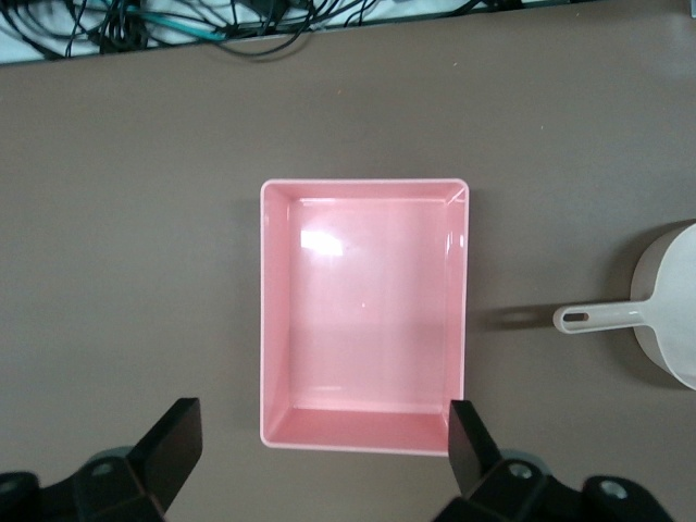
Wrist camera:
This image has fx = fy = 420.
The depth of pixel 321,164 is 59.6 cm.
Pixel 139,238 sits 62.1 cm from the camera.
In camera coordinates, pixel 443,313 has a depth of 58.6 cm.
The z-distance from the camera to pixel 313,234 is 59.8 cm.
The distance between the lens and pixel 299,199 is 59.4 cm.
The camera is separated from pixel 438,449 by 50.0 cm.
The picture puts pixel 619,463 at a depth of 57.4 cm.
